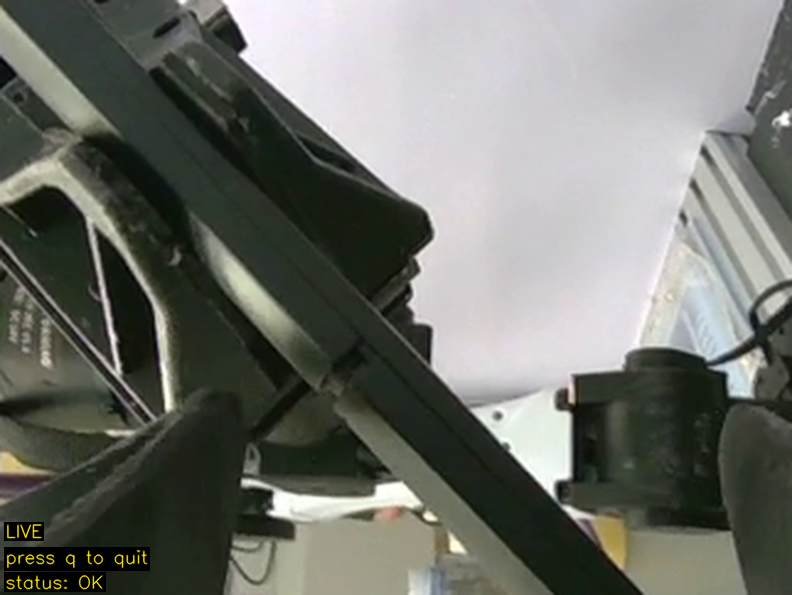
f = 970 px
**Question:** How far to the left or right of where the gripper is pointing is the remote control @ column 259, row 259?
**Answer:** left: 2.8 centimetres

